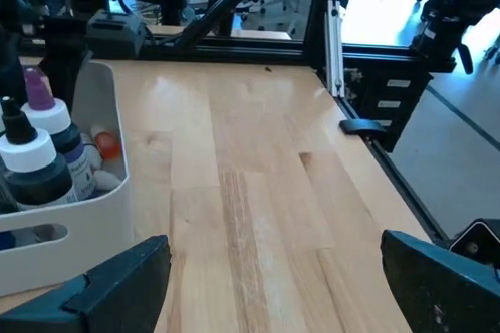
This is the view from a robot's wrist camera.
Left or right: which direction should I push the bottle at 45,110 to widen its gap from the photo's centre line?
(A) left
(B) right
A
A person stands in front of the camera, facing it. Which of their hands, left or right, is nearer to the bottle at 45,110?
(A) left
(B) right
B
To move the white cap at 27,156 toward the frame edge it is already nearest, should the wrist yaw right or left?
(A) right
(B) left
A
